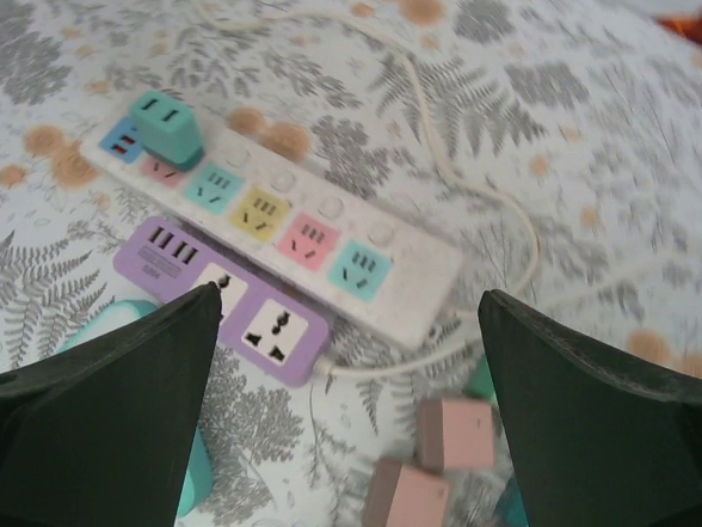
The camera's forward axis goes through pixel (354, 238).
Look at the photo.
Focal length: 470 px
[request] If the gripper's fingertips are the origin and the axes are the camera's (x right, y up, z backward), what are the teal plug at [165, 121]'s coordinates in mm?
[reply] (-125, 98, -164)
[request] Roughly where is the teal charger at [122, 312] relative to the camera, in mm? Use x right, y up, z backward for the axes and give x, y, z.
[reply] (-146, -47, -294)
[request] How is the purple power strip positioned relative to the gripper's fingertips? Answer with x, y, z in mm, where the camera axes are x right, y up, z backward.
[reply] (-50, -43, -161)
